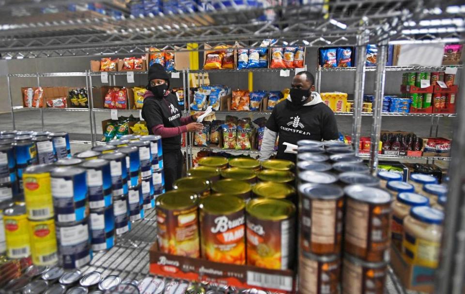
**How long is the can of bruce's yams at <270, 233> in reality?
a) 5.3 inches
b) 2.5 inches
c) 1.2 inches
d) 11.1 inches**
a)

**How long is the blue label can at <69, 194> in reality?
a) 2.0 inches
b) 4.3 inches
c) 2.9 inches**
b)

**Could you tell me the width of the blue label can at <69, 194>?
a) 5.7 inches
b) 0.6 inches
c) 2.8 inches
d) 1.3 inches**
c)

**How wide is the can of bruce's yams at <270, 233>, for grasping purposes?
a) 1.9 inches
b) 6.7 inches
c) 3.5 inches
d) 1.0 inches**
c)

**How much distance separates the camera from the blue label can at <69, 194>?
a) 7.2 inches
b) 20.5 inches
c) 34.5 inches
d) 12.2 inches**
c)

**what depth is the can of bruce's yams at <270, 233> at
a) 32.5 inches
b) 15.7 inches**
a)

